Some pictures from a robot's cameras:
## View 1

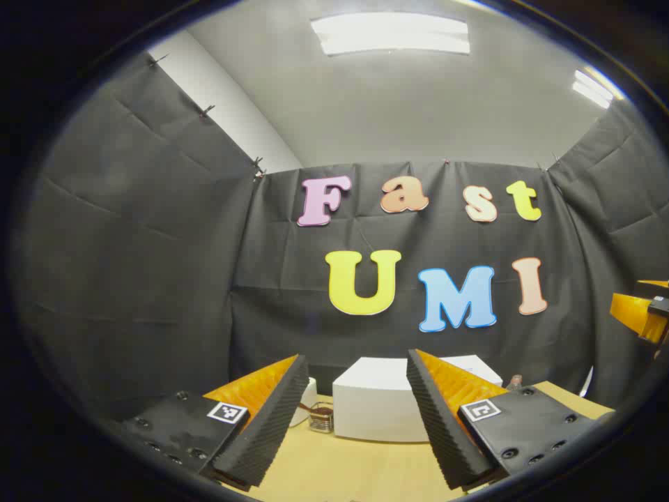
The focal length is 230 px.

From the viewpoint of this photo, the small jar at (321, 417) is 49 centimeters away.
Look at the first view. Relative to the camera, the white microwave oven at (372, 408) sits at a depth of 43 centimeters.
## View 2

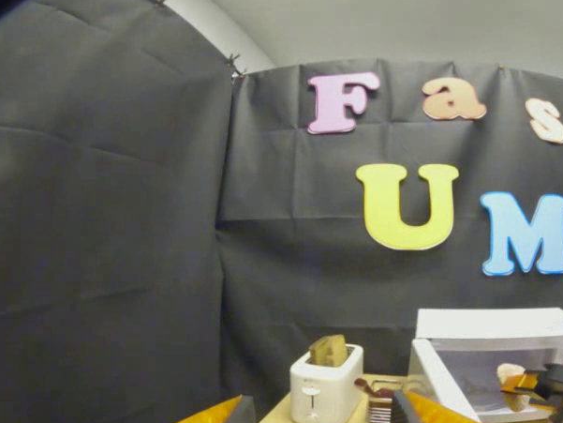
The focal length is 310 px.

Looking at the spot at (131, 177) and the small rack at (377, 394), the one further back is the spot at (131, 177).
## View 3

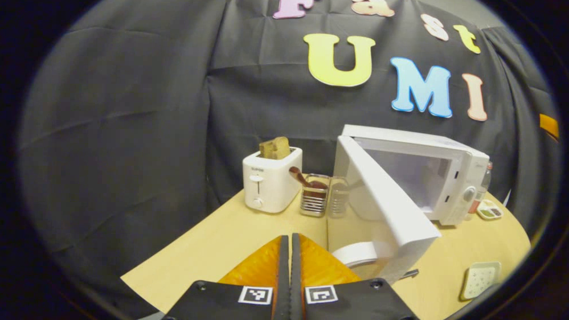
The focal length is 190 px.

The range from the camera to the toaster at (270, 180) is 48 centimeters.
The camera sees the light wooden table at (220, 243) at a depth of 38 centimeters.
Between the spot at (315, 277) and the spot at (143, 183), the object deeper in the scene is the spot at (143, 183).
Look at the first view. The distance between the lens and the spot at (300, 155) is 300 centimeters.
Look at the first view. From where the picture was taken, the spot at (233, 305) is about 106 centimeters away.
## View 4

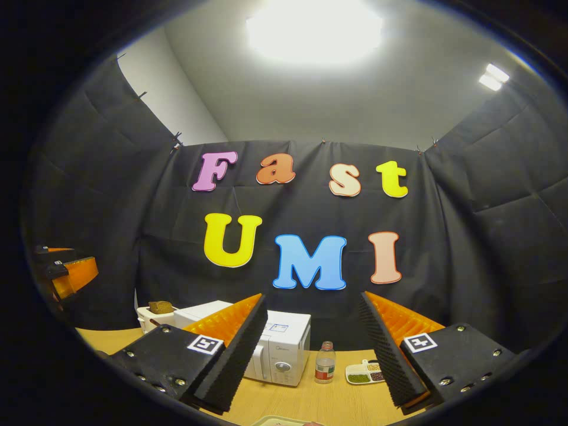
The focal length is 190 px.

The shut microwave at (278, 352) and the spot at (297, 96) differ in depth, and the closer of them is the shut microwave at (278, 352).
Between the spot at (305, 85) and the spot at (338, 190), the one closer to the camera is the spot at (338, 190).
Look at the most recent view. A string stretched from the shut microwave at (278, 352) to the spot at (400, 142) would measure 268 centimeters.
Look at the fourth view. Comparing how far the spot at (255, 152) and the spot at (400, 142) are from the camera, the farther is the spot at (400, 142).
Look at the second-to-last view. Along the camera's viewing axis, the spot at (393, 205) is 12 centimeters out.
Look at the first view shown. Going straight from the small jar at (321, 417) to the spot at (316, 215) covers 109 centimeters.
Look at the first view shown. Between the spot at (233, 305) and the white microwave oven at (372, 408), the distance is 89 centimeters.
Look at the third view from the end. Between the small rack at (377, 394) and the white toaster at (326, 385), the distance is 12 centimeters.
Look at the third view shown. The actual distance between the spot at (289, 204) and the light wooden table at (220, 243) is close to 26 centimeters.
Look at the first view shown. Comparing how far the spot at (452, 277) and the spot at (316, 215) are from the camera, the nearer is the spot at (452, 277).
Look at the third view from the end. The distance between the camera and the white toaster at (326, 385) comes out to 51 centimeters.
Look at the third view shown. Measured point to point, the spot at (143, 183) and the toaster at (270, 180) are 54 centimeters apart.
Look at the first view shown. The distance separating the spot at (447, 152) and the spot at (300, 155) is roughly 202 centimeters.
